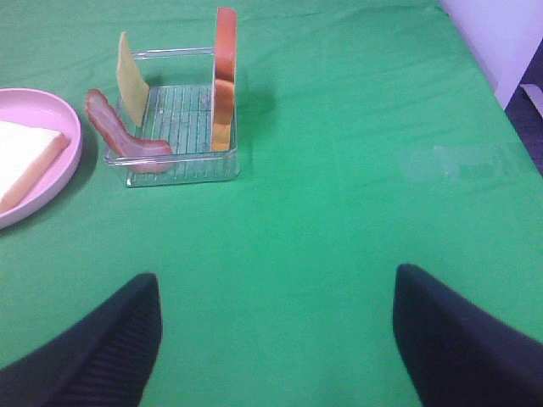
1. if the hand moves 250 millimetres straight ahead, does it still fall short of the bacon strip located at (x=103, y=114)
yes
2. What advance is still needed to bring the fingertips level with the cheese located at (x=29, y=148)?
Looks like 35.1 centimetres.
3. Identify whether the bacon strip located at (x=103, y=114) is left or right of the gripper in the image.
Going by the photo, left.
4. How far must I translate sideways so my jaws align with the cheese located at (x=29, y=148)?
25.4 centimetres to the left.
